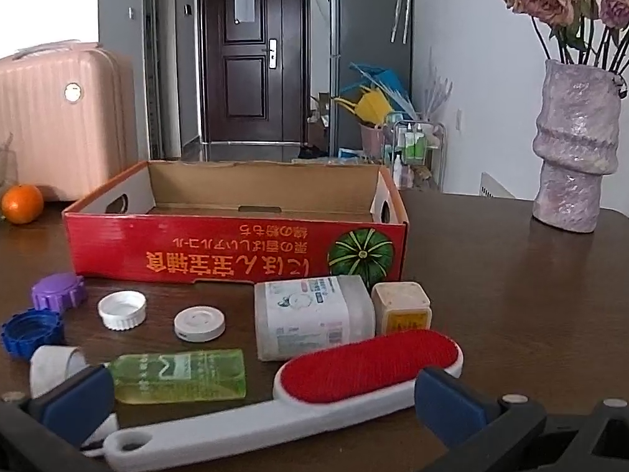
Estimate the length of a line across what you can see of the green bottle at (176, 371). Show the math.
Physical span ≈ 3.1 cm
Endpoints: (175, 353), (178, 401)
Apparent span = √((178 - 175)² + (401 - 353)²) = 48 px
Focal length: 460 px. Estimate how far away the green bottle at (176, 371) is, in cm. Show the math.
Distance from the camera = focal length × physical span / apparent span = 460 × 3.1 / 48 = 29.7 cm
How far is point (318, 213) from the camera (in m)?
0.621
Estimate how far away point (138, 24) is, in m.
3.157
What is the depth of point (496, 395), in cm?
28.7
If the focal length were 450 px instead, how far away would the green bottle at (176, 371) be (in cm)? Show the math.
Distance from the camera = focal length × physical span / apparent span = 450 × 3.1 / 48 = 29.1 cm
